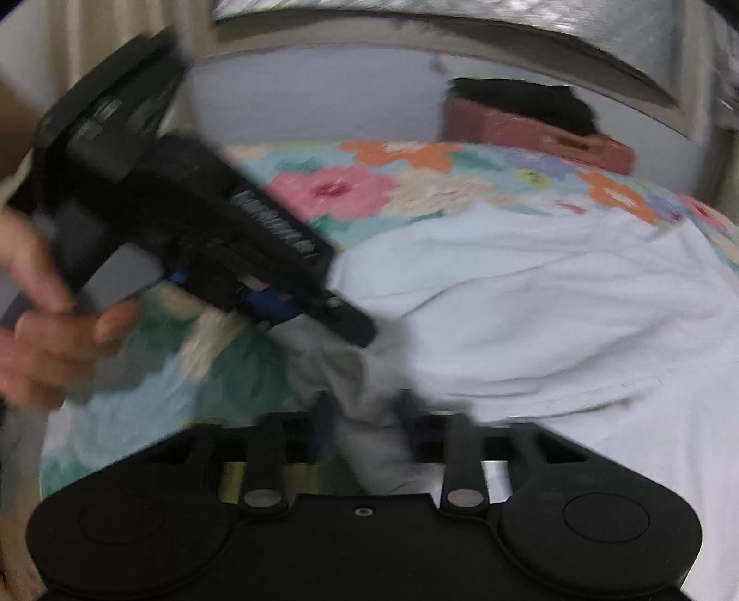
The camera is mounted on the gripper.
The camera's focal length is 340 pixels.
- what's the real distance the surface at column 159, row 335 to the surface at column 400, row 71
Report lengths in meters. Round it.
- Approximately 0.86 m.
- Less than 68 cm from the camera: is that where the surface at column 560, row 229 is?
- yep
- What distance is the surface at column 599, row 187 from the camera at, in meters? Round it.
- Roughly 0.43 m.
